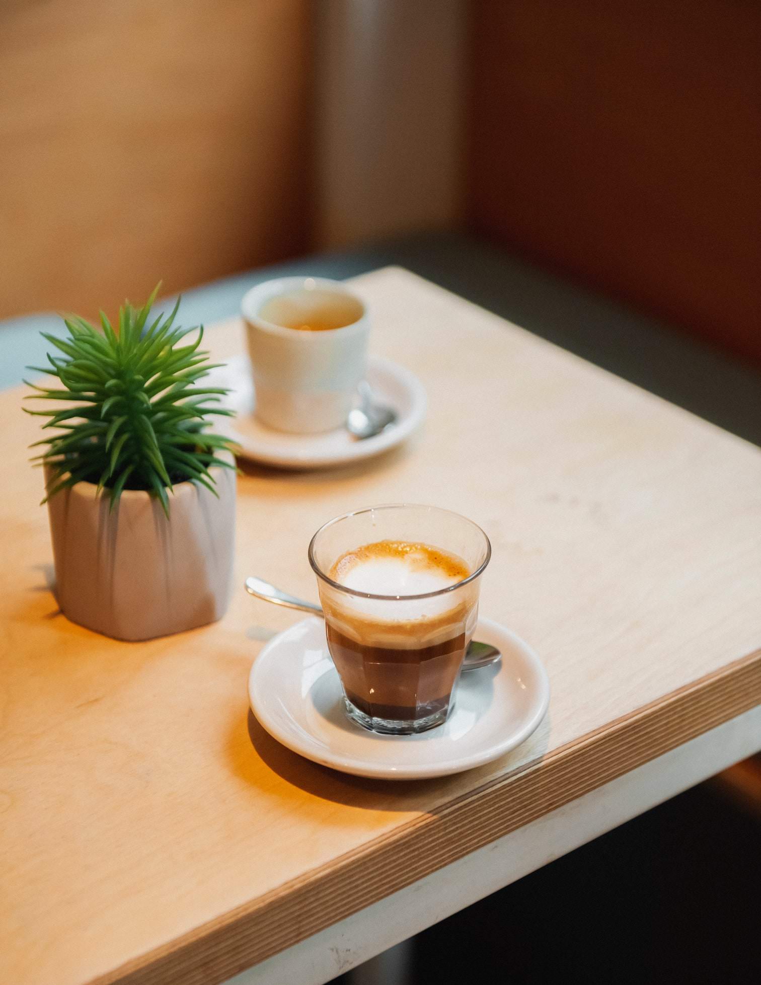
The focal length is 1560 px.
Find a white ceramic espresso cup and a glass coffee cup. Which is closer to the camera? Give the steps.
White ceramic espresso cup: pixel (304, 356), depth: about 79.6 cm
Glass coffee cup: pixel (400, 609), depth: about 58.6 cm
Comparison: 58.6 < 79.6
Closer: glass coffee cup
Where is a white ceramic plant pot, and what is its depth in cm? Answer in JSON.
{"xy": [145, 557], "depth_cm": 64.9}
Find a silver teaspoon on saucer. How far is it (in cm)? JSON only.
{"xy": [292, 602], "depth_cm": 65.5}
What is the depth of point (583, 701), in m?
0.631
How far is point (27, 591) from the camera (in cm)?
70.1
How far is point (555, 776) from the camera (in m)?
0.606
